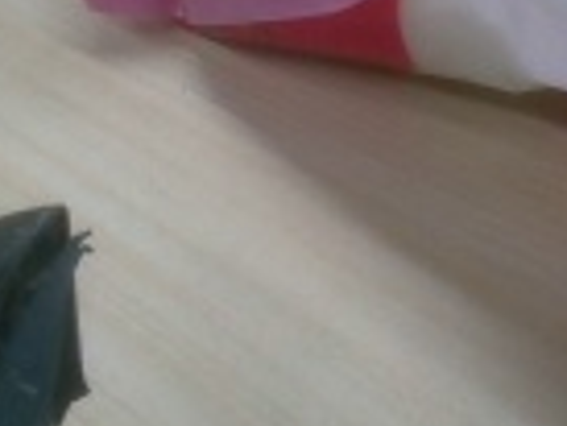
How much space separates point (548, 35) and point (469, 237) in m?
0.045

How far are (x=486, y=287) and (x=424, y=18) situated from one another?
4.5cm

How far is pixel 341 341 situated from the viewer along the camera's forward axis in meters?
0.144

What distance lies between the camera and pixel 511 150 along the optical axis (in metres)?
0.161

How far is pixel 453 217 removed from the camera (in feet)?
0.506

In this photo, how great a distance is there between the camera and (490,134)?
164 millimetres

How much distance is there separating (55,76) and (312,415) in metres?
0.091

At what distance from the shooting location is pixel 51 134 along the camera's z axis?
17.6 centimetres

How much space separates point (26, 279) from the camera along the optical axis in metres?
0.085

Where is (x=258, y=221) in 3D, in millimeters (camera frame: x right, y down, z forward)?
(-4, 1, 159)

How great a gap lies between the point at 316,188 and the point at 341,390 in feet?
0.128

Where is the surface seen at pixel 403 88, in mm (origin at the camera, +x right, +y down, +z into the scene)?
(23, -24, 172)

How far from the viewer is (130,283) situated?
15.5 centimetres

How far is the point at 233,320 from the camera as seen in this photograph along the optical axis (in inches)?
5.84

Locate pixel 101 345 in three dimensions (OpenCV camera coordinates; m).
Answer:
(-0.030, 0.022, 0.149)

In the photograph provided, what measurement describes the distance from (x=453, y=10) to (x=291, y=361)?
2.34 inches

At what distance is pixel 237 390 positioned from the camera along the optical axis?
0.141 metres
